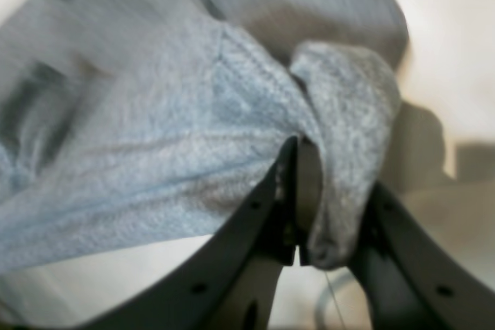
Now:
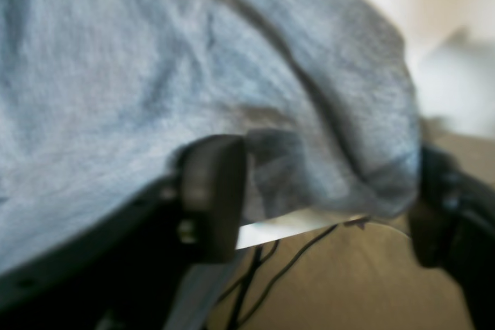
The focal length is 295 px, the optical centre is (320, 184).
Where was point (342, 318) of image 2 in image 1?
out of view
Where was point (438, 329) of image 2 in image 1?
out of view
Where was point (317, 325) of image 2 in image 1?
out of view
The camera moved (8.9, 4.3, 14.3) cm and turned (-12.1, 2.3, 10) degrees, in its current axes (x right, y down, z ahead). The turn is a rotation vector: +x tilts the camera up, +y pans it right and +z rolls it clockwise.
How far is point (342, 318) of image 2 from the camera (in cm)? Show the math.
In image 1: out of view, so can't triangulate
Depth by eye ≈ 133.9 cm
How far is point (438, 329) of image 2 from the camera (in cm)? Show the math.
In image 1: out of view, so can't triangulate
Depth by eye ≈ 123.9 cm
